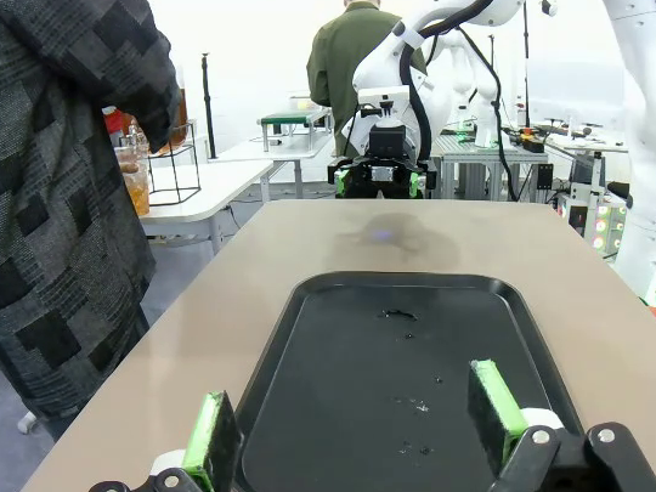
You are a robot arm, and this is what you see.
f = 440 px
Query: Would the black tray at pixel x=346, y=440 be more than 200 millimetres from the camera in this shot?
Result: yes
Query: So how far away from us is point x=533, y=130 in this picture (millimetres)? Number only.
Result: 2491
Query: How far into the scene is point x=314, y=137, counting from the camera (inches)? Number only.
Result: 108
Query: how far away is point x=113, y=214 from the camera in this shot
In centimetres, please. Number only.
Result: 50
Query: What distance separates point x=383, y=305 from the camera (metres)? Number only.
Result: 0.49
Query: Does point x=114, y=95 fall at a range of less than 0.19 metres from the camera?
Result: no
